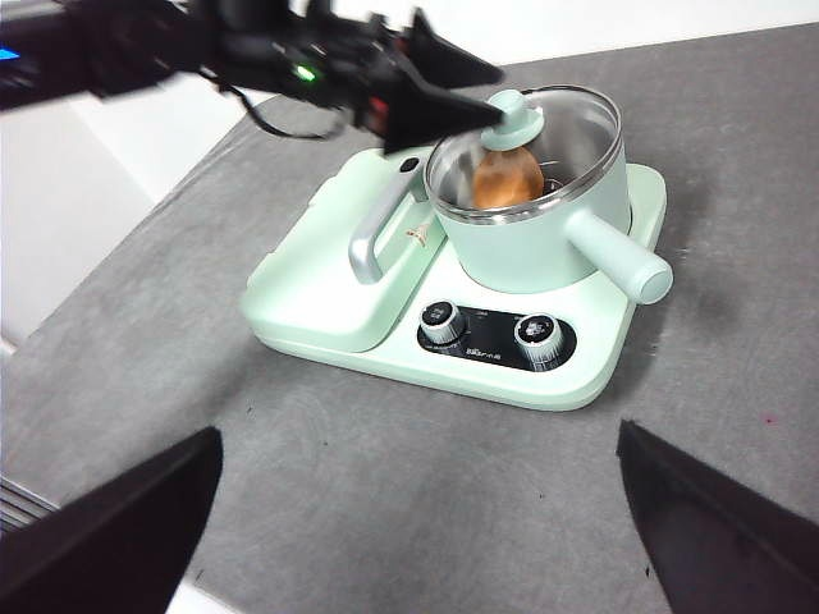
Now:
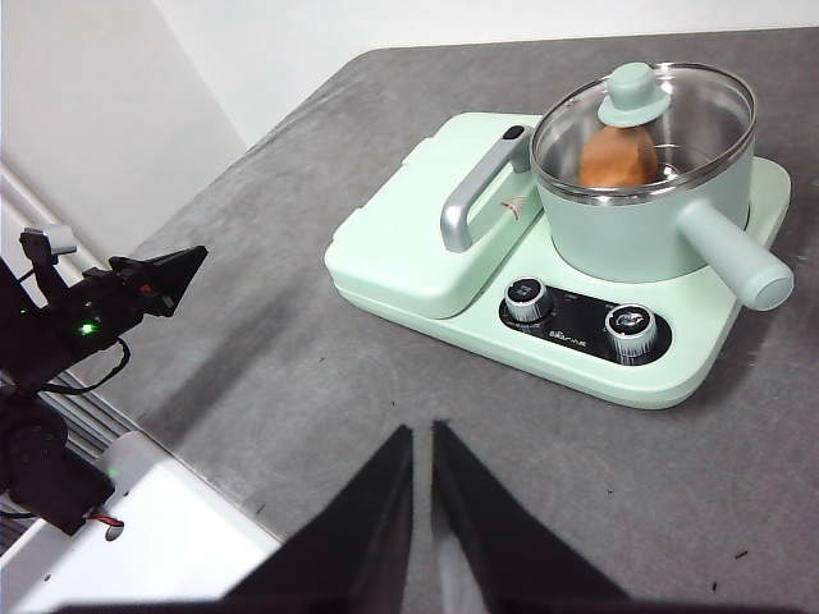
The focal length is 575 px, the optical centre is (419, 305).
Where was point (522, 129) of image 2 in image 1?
[417, 161]
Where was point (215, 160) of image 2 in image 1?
[123, 221]
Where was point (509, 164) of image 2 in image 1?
[409, 194]
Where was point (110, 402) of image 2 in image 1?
[26, 486]
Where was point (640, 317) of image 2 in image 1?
[545, 325]
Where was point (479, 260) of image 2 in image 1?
[392, 289]
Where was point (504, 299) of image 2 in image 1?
[420, 325]
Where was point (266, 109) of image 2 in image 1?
[171, 165]
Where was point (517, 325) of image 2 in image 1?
[435, 348]
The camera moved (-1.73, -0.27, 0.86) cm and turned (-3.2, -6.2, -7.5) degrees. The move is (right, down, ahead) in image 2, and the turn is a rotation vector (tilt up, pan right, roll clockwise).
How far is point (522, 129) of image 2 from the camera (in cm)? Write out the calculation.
Match in image 1: (417, 161)
Lens distortion: small
Without the rotation = (417, 161) rotated by (3.2, 6.2, 7.5) degrees = (501, 130)
Shift in x = 501 - 522 = -21 px
Pixels from centre = 501 - 419 = 82 px
Depth = (focal length * move right - pixels from centre * move ahead) / shift = (575 * (-1.73) - 82 * 0.86) / (-21) = (-994.75 - 70.52) / (-21) = -1065.27 / (-21) = 50.7 cm
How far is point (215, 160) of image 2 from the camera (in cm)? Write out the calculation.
Match in image 1: (123, 221)
Lens distortion: small
Without the rotation = (123, 221) rotated by (3.2, 6.2, 7.5) degrees = (210, 160)
Shift in x = 210 - 215 = -5 px, too small to triangulate
Estimated depth ≈ 158.7 cm
